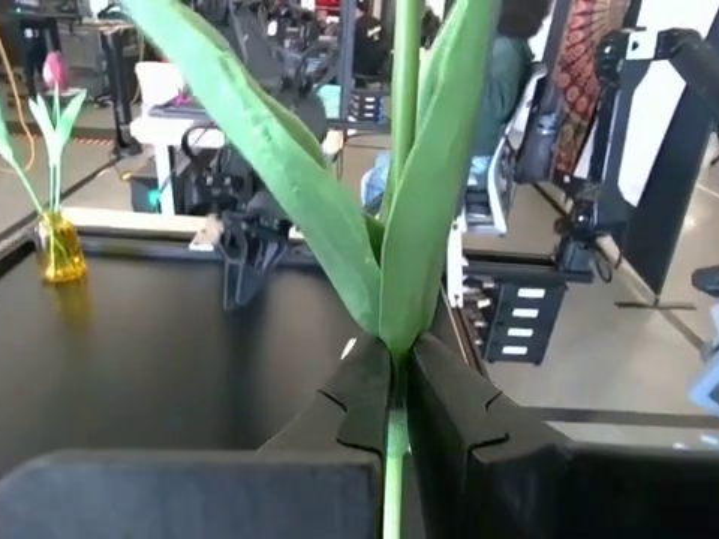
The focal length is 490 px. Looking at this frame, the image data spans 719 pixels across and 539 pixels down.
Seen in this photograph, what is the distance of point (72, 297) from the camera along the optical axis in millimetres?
721

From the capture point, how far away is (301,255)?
873mm

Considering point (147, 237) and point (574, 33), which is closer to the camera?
point (147, 237)

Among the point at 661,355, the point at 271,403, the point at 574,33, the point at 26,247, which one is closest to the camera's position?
the point at 271,403

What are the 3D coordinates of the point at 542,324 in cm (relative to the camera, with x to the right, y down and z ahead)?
(34.0, 10.2, 90.3)

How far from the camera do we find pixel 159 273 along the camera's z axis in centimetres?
80.9

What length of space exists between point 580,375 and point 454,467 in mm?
2257

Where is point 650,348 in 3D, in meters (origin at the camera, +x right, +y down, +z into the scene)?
(1.387, 0.375, 2.312)

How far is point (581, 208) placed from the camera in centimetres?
83.1

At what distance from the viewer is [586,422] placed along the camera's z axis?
181.8cm

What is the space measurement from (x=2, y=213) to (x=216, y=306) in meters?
3.120

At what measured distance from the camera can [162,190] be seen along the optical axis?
194.4 centimetres

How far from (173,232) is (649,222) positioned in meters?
2.464

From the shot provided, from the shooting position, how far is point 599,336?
7.753ft

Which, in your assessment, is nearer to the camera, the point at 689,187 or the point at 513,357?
the point at 513,357

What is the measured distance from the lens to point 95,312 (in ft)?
2.269

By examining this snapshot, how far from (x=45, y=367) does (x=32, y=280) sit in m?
0.240
